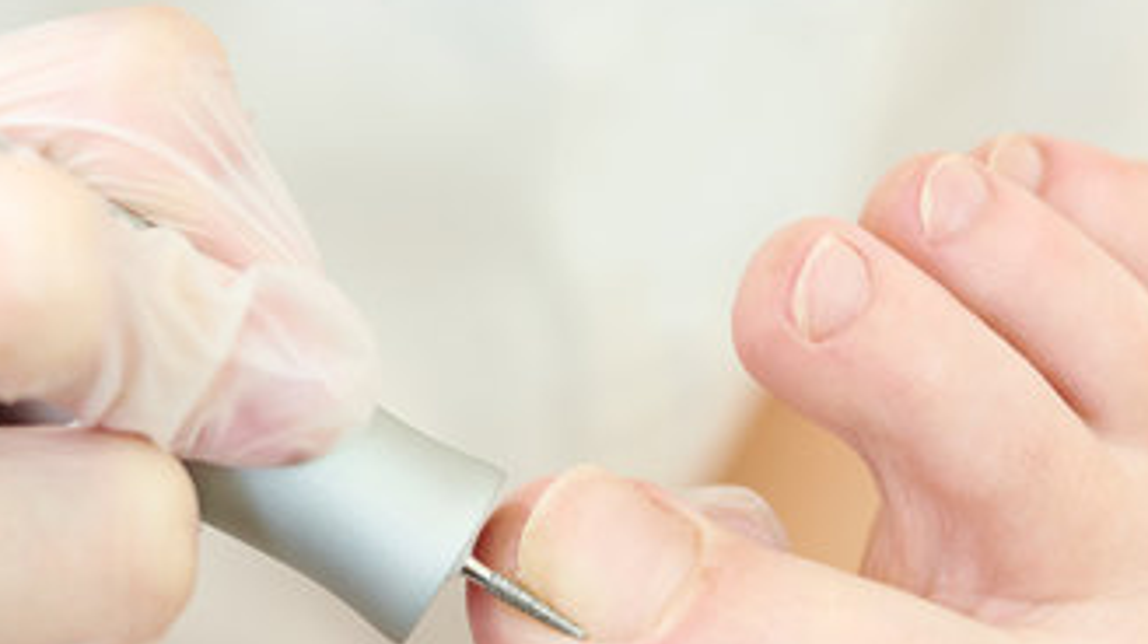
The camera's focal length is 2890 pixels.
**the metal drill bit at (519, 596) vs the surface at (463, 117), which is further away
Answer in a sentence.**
Between the metal drill bit at (519, 596) and the surface at (463, 117), the one lying at greater depth is the surface at (463, 117).

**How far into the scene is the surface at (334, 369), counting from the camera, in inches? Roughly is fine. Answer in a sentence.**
From the viewpoint of this photo, the surface at (334, 369) is 10 in away.

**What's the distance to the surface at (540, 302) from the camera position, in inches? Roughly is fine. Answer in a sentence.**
From where the picture was taken, the surface at (540, 302) is about 14 in away.

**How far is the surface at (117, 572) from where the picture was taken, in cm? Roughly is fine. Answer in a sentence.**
The surface at (117, 572) sits 24 cm from the camera.

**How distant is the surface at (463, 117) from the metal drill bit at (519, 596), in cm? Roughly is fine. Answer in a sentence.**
The distance from the metal drill bit at (519, 596) to the surface at (463, 117) is 9 cm.

